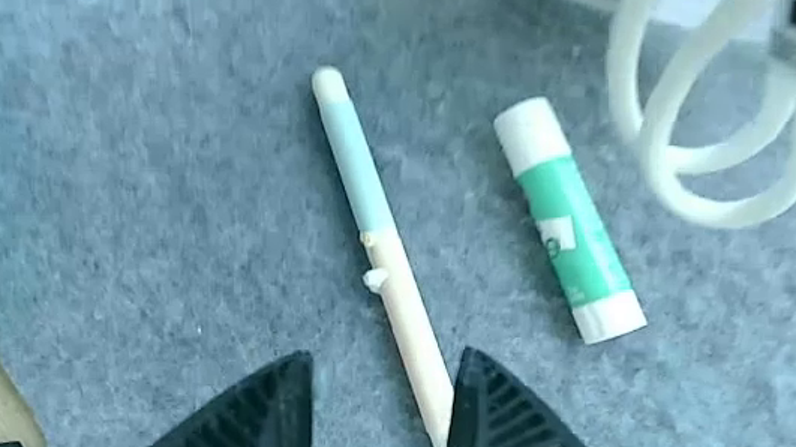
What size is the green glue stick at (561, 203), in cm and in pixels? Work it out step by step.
Real span ≈ 8.1 cm
Endpoints: (519, 103), (617, 335)
Span in the image = √((617 - 519)² + (335 - 103)²) = 252 px
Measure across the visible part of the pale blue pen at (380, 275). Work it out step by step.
Real span ≈ 1.6 cm
Endpoints: (364, 281), (409, 265)
Span in the image = √((409 - 364)² + (281 - 265)²) = 48 px
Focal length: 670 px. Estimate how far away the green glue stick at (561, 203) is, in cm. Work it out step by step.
Depth = focal length · real span / span in the image = 670 · 8.1 / 252 = 21.5 cm
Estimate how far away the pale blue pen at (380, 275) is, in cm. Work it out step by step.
Depth = focal length · real span / span in the image = 670 · 1.6 / 48 = 22.3 cm
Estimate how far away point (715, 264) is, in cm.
23.1
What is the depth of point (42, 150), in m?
0.235
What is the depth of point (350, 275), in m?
0.227
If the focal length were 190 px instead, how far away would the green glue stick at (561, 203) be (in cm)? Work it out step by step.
Depth = focal length · real span / span in the image = 190 · 8.1 / 252 = 6.1 cm
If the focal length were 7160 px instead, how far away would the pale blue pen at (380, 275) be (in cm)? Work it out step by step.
Depth = focal length · real span / span in the image = 7160 · 1.6 / 48 = 238.7 cm
